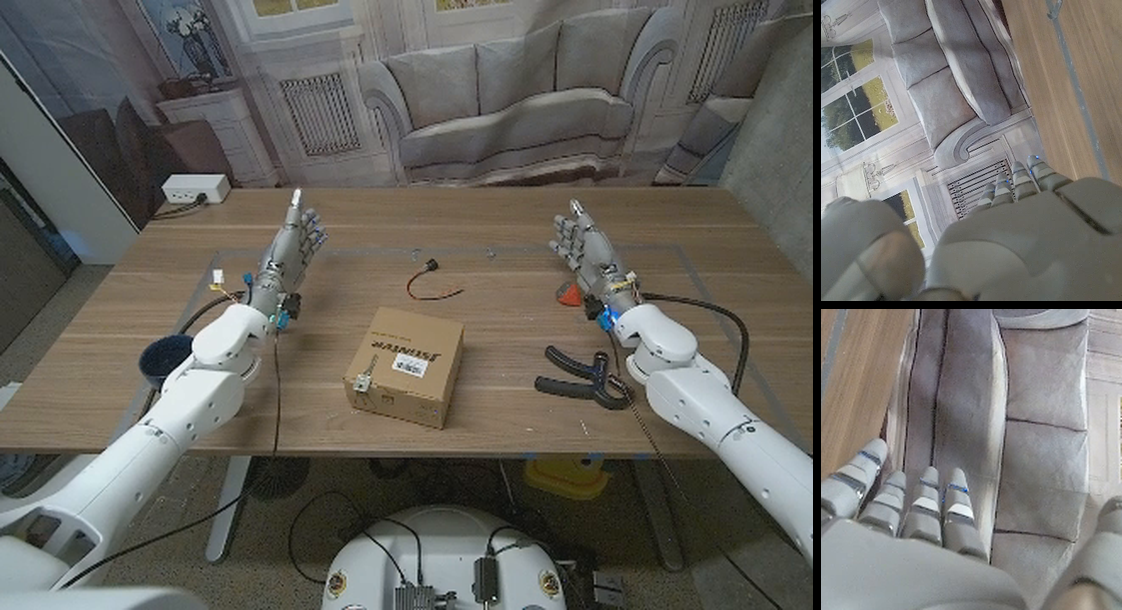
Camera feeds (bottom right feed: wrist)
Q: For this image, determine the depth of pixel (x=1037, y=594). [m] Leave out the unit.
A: 0.549
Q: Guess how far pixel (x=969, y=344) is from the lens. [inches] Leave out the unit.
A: 21.7
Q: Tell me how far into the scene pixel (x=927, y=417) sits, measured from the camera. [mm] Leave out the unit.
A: 538
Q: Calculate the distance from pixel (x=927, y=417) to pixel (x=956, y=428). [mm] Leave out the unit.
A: 54
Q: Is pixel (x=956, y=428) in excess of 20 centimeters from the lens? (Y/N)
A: Y
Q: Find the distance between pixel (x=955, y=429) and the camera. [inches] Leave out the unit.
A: 21.1
